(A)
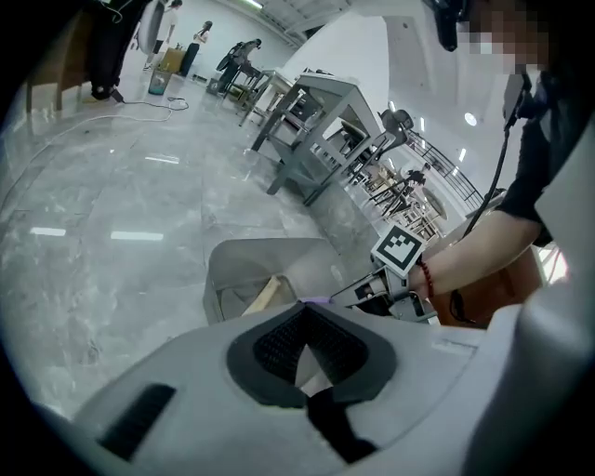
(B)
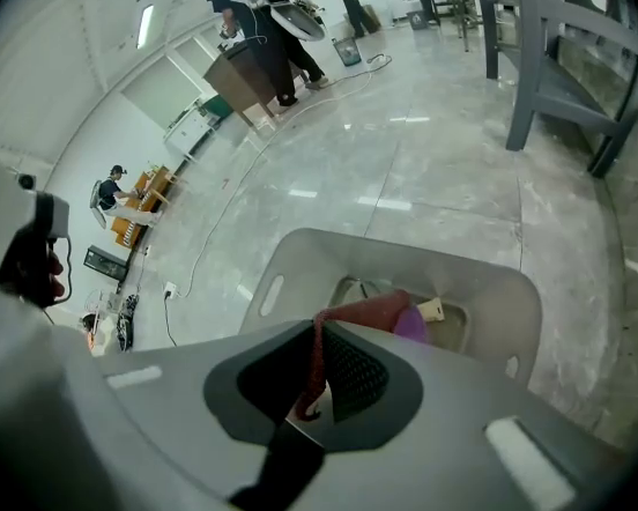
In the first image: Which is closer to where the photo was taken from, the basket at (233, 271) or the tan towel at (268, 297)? basket
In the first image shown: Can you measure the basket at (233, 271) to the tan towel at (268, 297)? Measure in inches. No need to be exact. 7
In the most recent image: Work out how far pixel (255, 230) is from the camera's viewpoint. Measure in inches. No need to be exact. 29
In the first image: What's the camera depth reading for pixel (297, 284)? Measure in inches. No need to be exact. 22
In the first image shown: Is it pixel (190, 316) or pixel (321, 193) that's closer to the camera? pixel (190, 316)
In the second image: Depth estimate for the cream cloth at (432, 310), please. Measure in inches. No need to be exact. 13
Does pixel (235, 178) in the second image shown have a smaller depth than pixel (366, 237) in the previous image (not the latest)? nope
